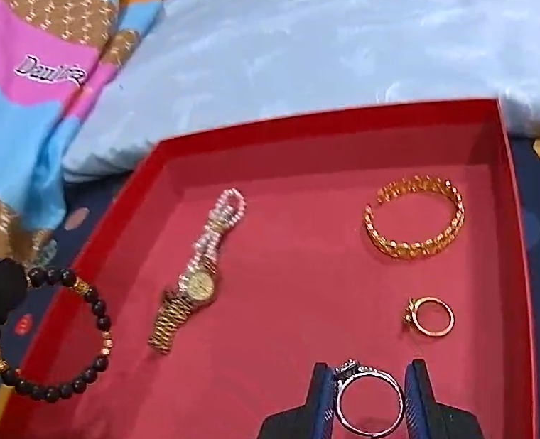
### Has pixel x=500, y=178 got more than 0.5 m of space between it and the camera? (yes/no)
no

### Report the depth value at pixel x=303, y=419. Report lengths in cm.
It's about 9.1 cm away.

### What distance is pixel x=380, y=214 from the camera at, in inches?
Around 10.0 in.

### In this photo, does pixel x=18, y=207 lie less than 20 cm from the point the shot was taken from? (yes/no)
no

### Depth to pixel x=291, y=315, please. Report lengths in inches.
The camera is 8.9 in from pixel x=291, y=315.

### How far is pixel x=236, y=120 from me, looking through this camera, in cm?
Looks like 33.0 cm.

